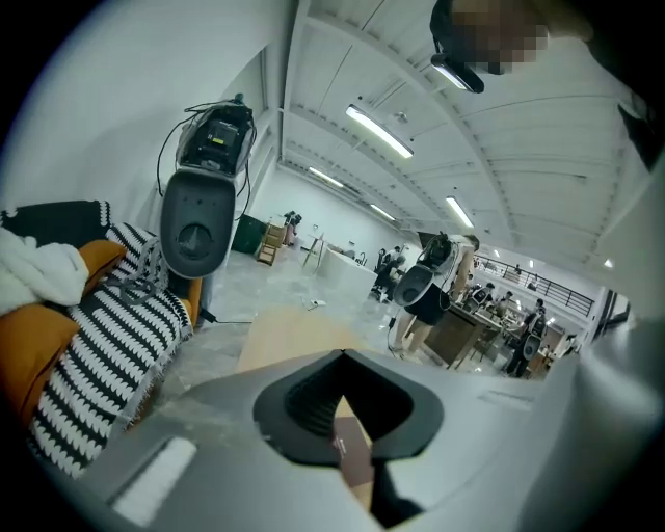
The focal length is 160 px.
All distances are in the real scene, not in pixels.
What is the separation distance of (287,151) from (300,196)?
1.34 m

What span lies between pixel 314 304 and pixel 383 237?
4078 millimetres

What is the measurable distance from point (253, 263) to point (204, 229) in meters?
1.88

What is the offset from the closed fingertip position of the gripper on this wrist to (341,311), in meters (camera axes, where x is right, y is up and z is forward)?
(0.050, -0.483, 1.908)

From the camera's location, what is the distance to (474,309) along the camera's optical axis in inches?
110.01

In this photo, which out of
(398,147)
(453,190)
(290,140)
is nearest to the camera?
(398,147)

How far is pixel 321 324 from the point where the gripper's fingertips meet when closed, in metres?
0.63

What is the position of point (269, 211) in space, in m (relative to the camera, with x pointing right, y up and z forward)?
(-1.954, 1.718, 4.206)

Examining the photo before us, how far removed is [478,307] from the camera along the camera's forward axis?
8.950 feet

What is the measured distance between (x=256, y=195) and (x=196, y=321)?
12.112ft

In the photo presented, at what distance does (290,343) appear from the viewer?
50.0cm

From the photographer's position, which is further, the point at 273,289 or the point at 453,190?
the point at 453,190

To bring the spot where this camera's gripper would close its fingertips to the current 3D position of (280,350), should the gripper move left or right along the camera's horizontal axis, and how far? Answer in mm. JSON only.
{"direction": "left", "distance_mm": 187}

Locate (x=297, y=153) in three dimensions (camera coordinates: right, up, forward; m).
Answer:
(-1.012, 3.034, 3.447)

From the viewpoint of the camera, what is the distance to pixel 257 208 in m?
3.95

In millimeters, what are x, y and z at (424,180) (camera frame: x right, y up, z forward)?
(1804, 1864, 2736)

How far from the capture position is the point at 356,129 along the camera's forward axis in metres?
2.17

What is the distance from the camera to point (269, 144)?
2682mm

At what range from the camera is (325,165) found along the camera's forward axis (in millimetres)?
3737

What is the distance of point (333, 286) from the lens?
2.81 metres

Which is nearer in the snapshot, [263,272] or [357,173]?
[263,272]

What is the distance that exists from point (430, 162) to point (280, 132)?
10.475ft

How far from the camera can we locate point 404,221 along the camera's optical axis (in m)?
4.88

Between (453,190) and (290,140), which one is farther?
(290,140)

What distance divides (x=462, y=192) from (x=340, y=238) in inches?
135.12

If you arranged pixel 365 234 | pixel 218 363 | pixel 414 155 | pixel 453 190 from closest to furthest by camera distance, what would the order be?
1. pixel 218 363
2. pixel 414 155
3. pixel 453 190
4. pixel 365 234

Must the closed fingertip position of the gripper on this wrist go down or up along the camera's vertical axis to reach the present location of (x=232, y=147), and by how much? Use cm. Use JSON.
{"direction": "up", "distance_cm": 61.6}
